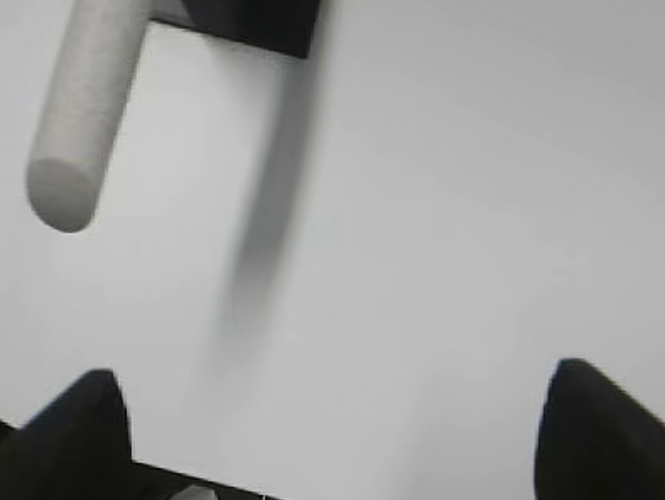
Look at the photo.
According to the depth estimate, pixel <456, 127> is 0.363 m from the camera.
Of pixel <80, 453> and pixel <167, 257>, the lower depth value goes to pixel <80, 453>.
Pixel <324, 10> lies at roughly 0.366 m from the camera.
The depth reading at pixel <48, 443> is 0.094 m.
